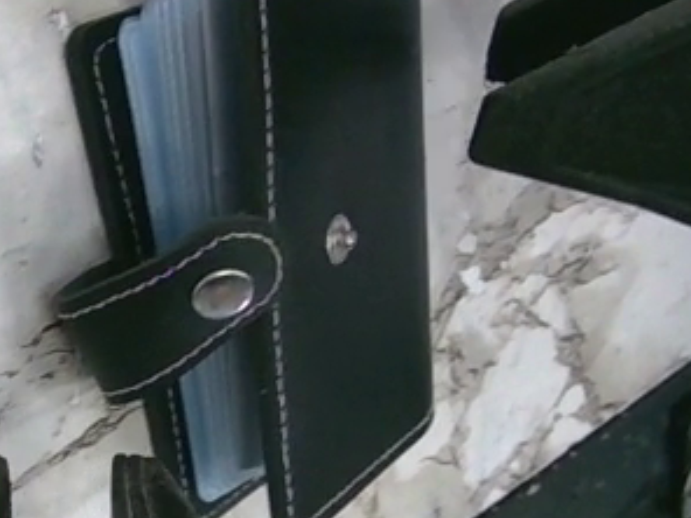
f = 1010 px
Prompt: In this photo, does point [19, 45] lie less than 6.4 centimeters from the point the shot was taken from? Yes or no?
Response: no

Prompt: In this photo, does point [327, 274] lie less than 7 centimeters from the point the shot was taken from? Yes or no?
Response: no

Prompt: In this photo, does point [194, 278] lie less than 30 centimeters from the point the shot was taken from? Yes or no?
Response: yes

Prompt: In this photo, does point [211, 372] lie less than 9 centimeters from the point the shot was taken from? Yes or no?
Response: no

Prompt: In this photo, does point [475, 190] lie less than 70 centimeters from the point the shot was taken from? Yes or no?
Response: yes

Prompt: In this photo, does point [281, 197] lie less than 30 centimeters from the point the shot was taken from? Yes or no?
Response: yes

